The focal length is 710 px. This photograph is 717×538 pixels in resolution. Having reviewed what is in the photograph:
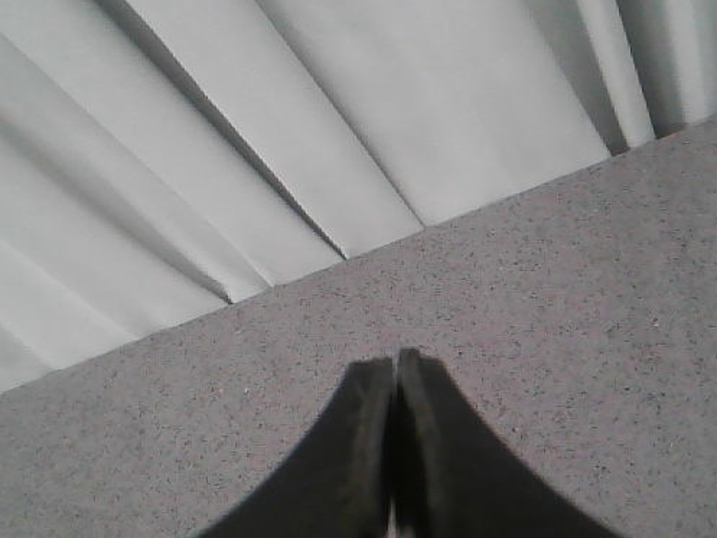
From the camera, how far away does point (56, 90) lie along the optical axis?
1.936ft

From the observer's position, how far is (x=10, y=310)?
2.494 feet

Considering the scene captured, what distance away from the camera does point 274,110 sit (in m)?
0.578

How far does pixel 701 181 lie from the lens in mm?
588

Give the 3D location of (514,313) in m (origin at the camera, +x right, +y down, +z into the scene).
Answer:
(0.132, 0.038, 0.594)

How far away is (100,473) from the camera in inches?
27.70

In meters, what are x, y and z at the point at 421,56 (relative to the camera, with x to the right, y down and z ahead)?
(0.052, -0.175, 0.575)

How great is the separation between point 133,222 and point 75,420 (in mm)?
229

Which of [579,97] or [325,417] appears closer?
[325,417]

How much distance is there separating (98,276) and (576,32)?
0.508 meters

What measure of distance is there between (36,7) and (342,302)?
1.169 ft

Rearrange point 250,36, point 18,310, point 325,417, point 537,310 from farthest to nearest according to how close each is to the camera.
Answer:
point 18,310
point 537,310
point 250,36
point 325,417

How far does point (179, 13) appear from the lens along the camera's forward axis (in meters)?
0.511

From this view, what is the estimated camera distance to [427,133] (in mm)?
631

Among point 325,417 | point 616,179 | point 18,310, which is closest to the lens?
point 325,417

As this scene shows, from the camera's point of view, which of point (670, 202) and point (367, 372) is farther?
point (670, 202)

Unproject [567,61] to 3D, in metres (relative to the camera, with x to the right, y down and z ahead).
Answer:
(0.180, -0.179, 0.596)

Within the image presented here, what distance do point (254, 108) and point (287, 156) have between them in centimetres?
5.6

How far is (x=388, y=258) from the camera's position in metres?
0.703

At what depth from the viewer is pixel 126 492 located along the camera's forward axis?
0.674m

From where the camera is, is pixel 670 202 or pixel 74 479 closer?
pixel 670 202

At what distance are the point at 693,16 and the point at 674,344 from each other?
0.274 meters

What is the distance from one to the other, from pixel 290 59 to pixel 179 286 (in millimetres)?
295
